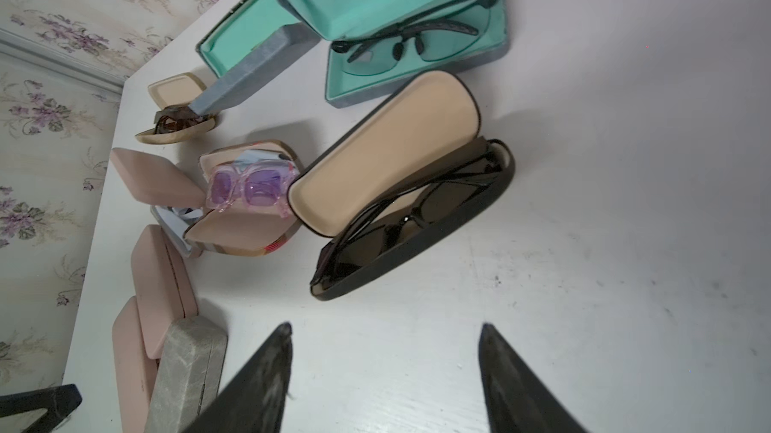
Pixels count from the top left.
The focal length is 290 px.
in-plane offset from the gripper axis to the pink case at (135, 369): left by 0.29 m; down by 0.26 m
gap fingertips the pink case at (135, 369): 0.42 m
